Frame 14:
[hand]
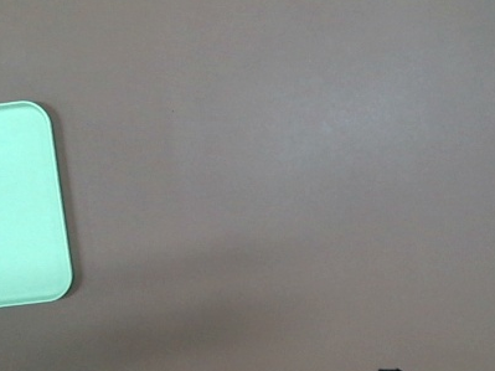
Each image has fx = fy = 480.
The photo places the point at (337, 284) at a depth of 0.625 m.
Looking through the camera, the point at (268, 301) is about 0.631 m away.
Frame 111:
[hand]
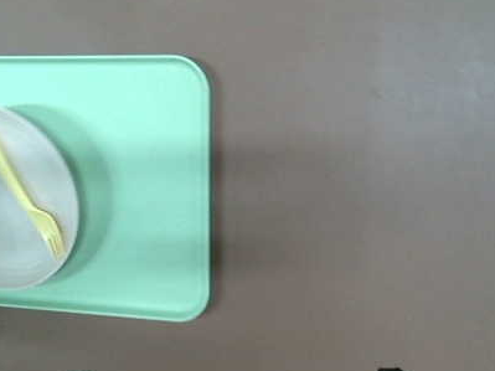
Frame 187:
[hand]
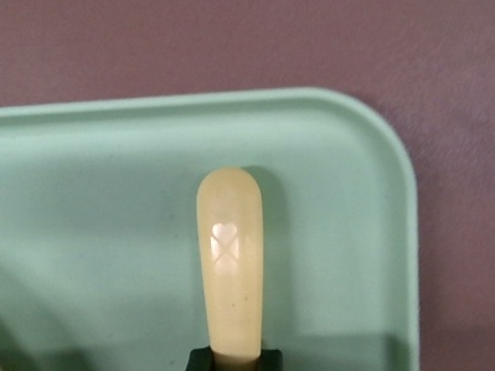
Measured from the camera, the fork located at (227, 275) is 0.144 m away.
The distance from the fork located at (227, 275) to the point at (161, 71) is 0.074 m.
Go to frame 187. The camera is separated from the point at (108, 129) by 0.169 m.
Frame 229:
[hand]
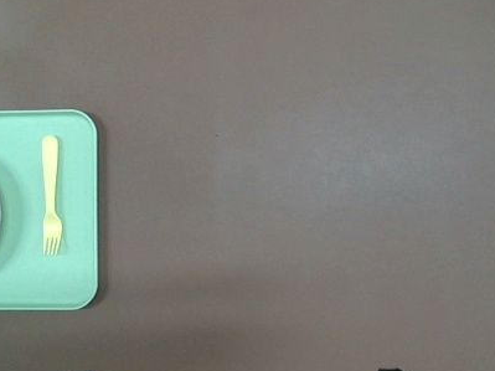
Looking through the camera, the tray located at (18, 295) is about 0.650 m away.
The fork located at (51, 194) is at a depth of 0.654 m.
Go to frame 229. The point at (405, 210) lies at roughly 0.617 m from the camera.
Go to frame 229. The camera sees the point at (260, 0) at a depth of 0.647 m.
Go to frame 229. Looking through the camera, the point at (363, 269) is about 0.617 m away.
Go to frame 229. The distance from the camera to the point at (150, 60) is 0.655 m.
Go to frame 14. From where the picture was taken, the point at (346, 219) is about 0.623 m away.
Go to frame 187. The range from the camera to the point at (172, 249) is 0.167 m.
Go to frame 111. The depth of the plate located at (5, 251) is 0.529 m.
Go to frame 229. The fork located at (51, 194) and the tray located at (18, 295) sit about 0.144 m from each other.
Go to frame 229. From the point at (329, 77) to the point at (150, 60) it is 0.240 m.
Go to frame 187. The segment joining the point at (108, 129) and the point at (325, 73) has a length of 0.076 m.
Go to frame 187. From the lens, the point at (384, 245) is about 0.154 m away.
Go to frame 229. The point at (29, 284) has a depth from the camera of 0.649 m.
